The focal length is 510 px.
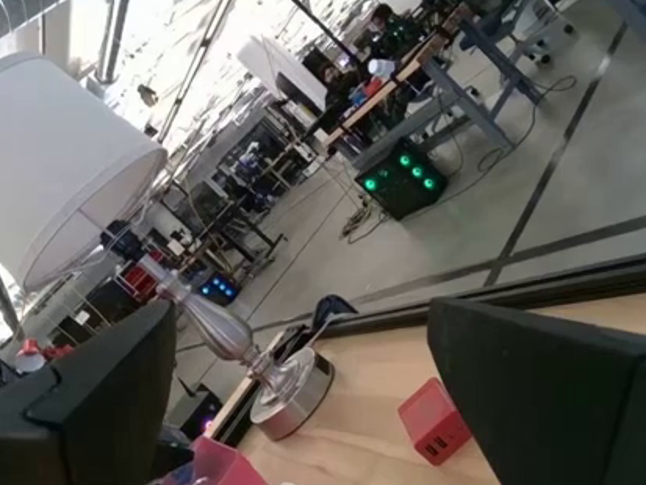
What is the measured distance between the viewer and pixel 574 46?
12.348 feet

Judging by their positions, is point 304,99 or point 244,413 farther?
point 304,99

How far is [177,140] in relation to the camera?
476.0cm

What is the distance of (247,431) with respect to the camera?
2.495ft

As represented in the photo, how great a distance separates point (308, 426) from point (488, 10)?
131.36 inches

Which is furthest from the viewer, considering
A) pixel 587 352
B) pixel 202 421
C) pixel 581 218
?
pixel 202 421

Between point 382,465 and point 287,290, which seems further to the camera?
point 287,290

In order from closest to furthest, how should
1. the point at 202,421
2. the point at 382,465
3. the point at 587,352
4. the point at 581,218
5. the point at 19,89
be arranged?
1. the point at 587,352
2. the point at 382,465
3. the point at 19,89
4. the point at 581,218
5. the point at 202,421

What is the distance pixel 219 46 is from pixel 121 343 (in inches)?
197.08

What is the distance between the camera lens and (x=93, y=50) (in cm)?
383.6

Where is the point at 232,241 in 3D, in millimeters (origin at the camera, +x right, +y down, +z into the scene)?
(-925, -8, 5062)

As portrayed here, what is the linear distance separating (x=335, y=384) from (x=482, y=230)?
7.406 ft

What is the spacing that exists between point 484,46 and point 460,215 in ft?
3.471

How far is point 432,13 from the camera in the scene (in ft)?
10.124

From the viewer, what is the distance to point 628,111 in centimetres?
254.6

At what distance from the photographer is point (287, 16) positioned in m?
4.580

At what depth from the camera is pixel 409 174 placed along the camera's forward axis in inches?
137.00

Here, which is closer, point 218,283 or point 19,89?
point 19,89

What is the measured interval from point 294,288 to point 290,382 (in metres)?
3.980

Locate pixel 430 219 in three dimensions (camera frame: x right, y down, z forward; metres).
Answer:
(0.684, -0.148, 3.394)

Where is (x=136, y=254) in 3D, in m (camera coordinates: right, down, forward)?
(-0.240, 0.015, 0.630)

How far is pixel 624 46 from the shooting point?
123.21 inches

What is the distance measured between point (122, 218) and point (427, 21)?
287.9 cm
